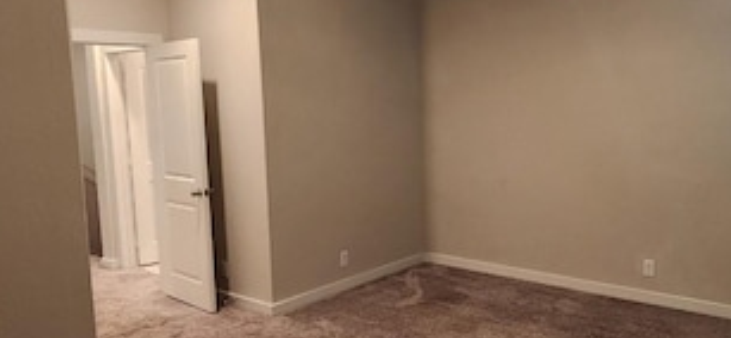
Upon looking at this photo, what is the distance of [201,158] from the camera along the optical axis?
4581mm

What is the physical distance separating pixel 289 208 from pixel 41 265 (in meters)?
1.84

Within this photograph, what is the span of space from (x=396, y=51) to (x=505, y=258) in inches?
75.7

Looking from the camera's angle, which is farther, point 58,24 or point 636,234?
point 636,234

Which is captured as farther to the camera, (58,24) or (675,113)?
(675,113)

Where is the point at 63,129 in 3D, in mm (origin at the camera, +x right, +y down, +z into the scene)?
(-1331, -173, 3063)

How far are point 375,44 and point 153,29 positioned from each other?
5.37 ft

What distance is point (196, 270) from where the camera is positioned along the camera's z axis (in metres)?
4.78

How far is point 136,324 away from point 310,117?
1822 millimetres

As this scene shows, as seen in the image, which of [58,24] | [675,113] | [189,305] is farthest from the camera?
[189,305]

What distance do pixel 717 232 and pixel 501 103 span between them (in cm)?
186

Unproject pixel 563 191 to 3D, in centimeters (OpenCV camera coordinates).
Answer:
(151, 17, 479)

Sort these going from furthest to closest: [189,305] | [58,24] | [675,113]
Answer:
1. [189,305]
2. [675,113]
3. [58,24]

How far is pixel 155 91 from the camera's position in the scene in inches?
193

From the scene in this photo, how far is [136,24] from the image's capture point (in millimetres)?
4879

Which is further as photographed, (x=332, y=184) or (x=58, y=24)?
(x=332, y=184)

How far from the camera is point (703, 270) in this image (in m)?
4.13

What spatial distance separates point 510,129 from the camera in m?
5.05

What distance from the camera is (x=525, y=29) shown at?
15.9 ft

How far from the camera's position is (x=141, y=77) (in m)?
5.95

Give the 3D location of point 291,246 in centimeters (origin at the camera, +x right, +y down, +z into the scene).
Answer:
(-50, 55, 466)

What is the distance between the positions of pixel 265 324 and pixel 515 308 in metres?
1.71

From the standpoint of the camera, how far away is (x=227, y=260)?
489 centimetres
